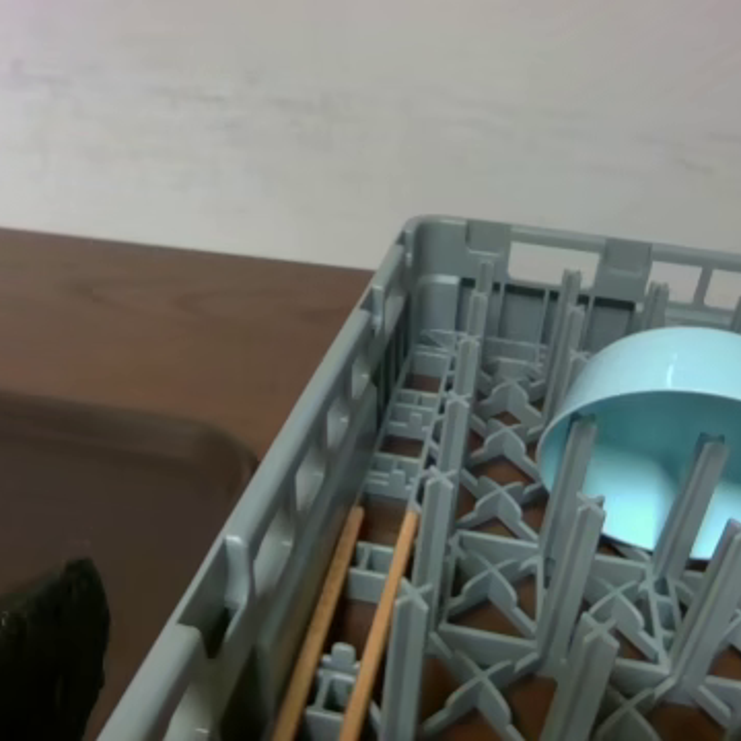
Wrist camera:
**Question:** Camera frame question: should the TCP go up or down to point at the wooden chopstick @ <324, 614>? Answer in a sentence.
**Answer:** From the wrist cam's viewpoint, getting the tool on the wooden chopstick @ <324, 614> means going down.

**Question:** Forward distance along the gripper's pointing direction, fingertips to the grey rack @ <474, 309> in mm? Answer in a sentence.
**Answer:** In the pointing direction, the distance still to close between the jaws and the grey rack @ <474, 309> is 354 mm.

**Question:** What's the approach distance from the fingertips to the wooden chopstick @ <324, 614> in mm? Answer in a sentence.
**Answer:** The approach-axis offset between the TCP and the wooden chopstick @ <324, 614> is 131 mm.

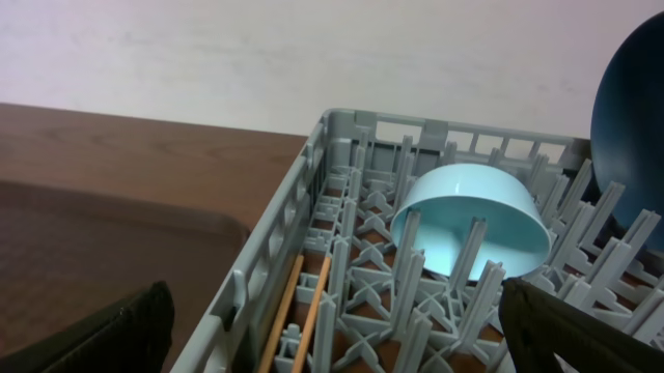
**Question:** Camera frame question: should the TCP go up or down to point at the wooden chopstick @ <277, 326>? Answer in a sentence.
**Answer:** From the wrist cam's viewpoint, getting the tool on the wooden chopstick @ <277, 326> means going down.

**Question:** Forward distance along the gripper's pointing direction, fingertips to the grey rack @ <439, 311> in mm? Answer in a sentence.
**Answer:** In the pointing direction, the distance still to close between the jaws and the grey rack @ <439, 311> is 139 mm.

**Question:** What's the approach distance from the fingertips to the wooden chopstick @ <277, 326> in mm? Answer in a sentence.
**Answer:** The approach-axis offset between the TCP and the wooden chopstick @ <277, 326> is 114 mm.

